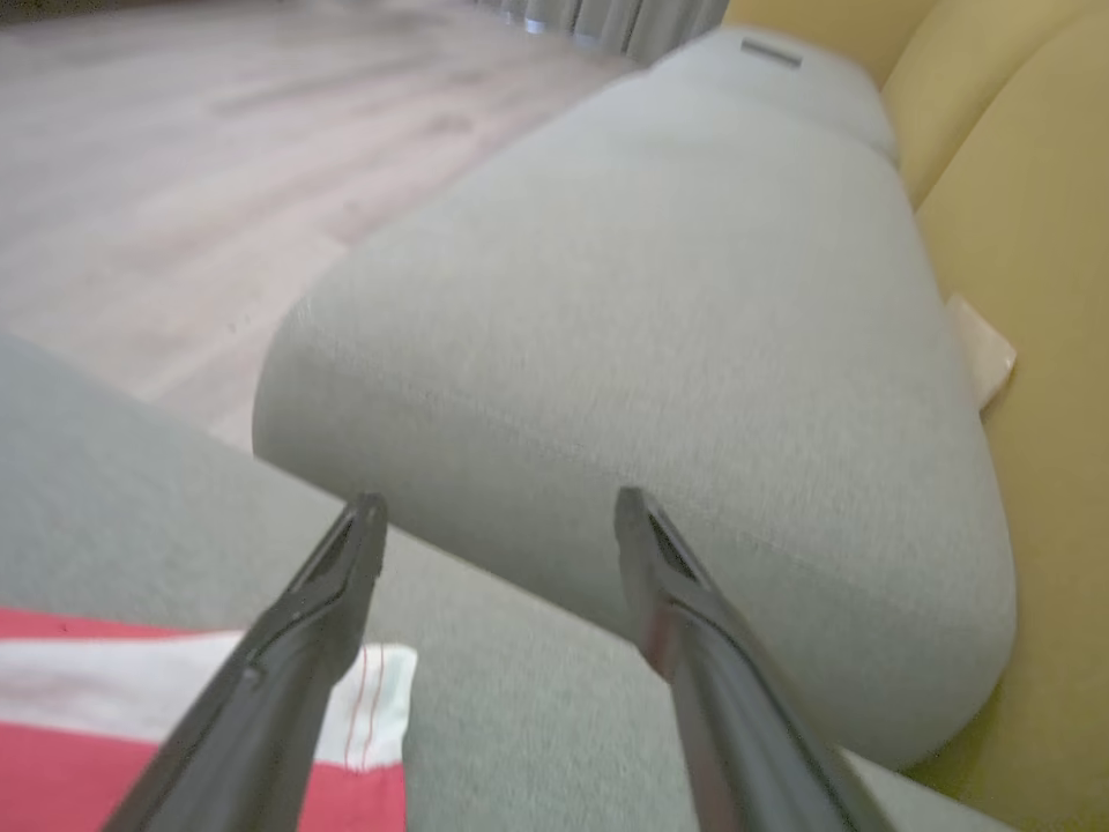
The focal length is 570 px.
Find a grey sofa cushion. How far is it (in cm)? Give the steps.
Location: (642, 316)
Opposite edges: (401, 222), (1003, 518)
Span in the image = √((1003 - 401)² + (518 - 222)²) = 671 px
Actual span ≈ 50.4 cm
Distance from the camera = focal length × actual span / span in the image = 570 × 50.4 / 671 = 42.8 cm
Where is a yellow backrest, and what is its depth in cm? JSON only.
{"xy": [1073, 215], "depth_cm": 54.7}
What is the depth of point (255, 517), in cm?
24.6
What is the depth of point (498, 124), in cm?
174.5
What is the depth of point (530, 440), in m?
0.363
